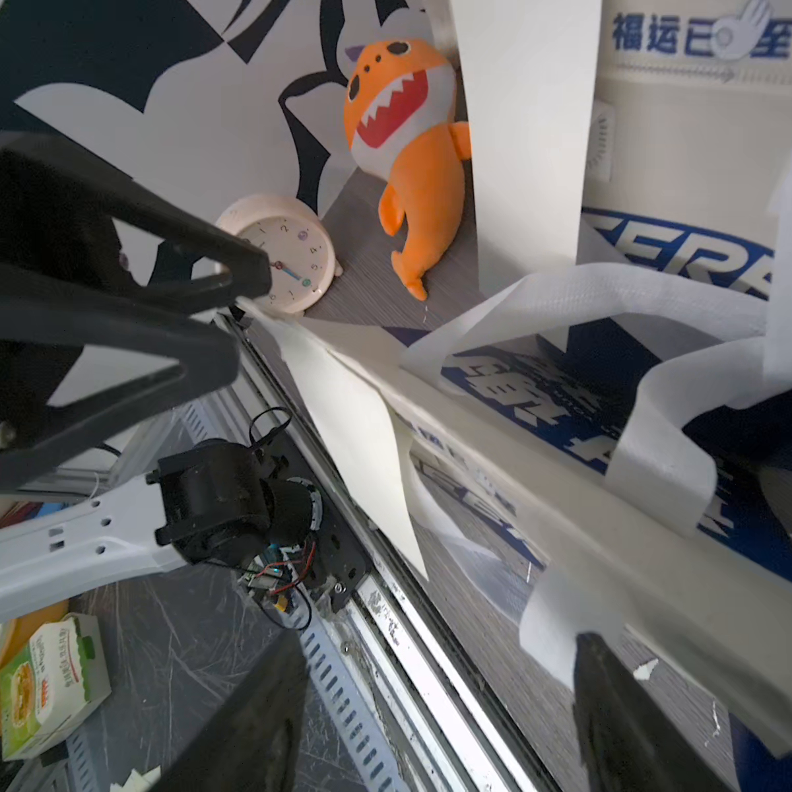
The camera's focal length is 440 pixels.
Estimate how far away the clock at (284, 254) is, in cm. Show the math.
Real size: about 12.7 cm
Edge pixels: (254, 195), (310, 305)
Apparent size = sqrt((310 - 254)^2 + (305 - 195)^2) = 123 px
Depth = focal length * real size / apparent size = 440 * 12.7 / 123 = 45.4 cm
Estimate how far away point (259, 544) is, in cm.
37.8
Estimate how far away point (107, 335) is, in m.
0.12
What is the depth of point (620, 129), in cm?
16.3
